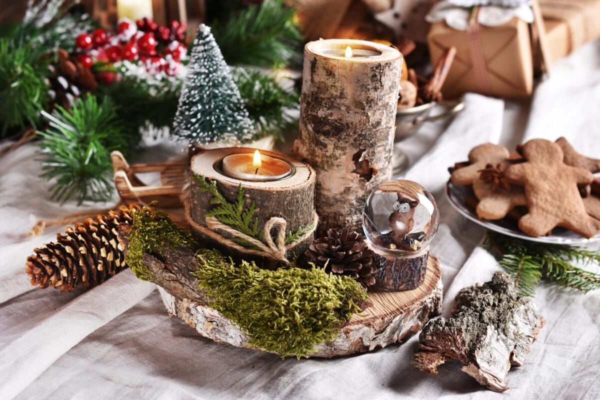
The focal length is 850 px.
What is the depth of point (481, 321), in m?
0.459
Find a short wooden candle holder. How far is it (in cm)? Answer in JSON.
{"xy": [269, 207], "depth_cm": 45.7}
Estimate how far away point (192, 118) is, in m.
0.578
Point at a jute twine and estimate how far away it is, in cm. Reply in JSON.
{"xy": [264, 249], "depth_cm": 46.2}
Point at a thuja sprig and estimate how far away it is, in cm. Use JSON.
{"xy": [240, 213], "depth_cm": 45.6}
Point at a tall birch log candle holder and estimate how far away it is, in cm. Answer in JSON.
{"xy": [348, 123], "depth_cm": 48.2}
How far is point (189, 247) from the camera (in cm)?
46.8
